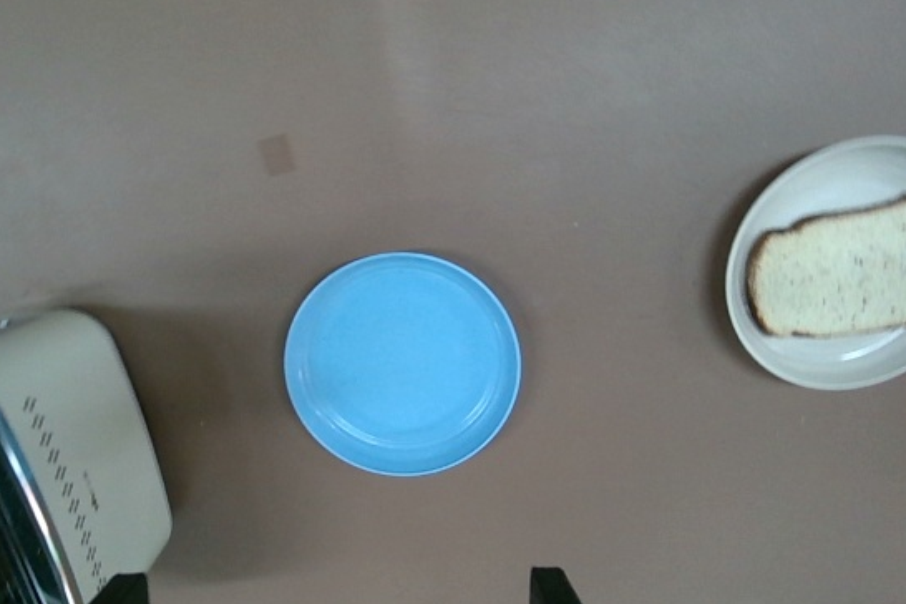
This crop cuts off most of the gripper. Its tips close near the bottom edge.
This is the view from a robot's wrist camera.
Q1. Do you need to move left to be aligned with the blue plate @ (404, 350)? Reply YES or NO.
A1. NO

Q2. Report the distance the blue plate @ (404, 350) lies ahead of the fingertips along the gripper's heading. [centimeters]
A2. 39.5 centimetres

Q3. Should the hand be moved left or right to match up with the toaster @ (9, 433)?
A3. Left

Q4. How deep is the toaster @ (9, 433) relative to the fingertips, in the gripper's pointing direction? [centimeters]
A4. 24.5 centimetres

